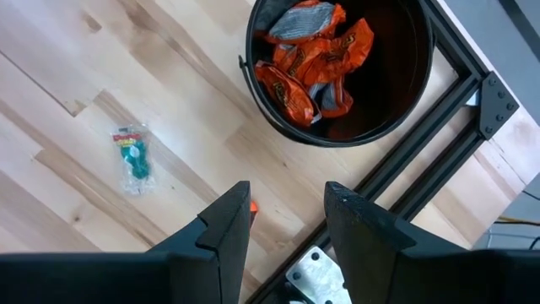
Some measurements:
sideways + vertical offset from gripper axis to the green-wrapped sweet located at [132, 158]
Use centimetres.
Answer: 15.4 centimetres left, then 5.3 centimetres down
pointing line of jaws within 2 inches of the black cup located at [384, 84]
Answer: nope
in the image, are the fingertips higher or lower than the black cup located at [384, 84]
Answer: lower
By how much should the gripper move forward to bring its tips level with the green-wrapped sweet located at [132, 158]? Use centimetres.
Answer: 17.0 centimetres
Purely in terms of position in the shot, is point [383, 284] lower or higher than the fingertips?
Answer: lower
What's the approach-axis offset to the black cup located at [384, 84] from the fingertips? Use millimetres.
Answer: 170 millimetres
